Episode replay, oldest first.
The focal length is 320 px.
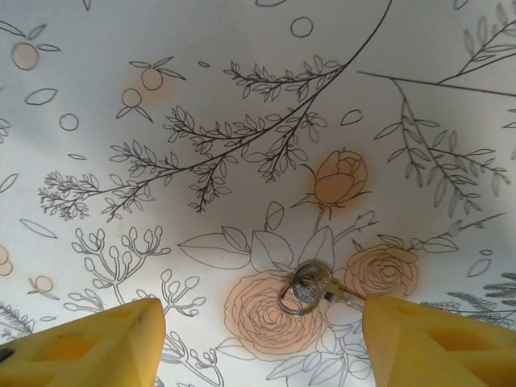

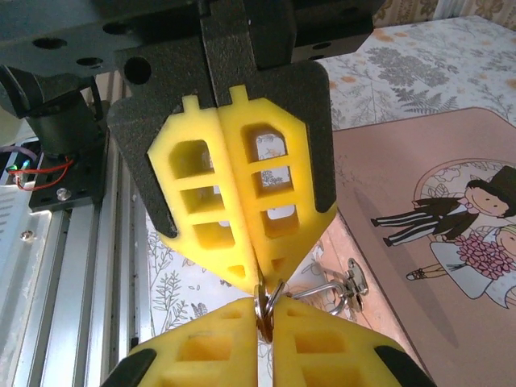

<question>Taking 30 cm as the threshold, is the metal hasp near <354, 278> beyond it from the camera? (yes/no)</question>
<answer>no</answer>
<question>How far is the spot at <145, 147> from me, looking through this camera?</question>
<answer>7.6 cm</answer>
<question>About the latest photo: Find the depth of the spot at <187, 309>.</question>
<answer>24.4 cm</answer>
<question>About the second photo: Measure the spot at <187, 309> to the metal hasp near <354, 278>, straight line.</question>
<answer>13.4 cm</answer>
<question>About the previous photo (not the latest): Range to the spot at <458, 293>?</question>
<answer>11.3 cm</answer>
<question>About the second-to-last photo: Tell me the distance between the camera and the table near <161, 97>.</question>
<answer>9.9 cm</answer>
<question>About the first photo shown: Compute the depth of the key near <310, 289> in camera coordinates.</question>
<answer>11.5 cm</answer>
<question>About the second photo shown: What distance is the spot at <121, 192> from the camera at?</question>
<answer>34.6 cm</answer>
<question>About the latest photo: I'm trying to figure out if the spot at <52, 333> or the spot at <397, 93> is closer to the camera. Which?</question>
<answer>the spot at <52, 333></answer>
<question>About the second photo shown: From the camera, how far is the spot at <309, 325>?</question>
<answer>7.2 cm</answer>
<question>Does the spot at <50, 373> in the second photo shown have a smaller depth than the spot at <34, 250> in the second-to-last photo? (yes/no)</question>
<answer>no</answer>
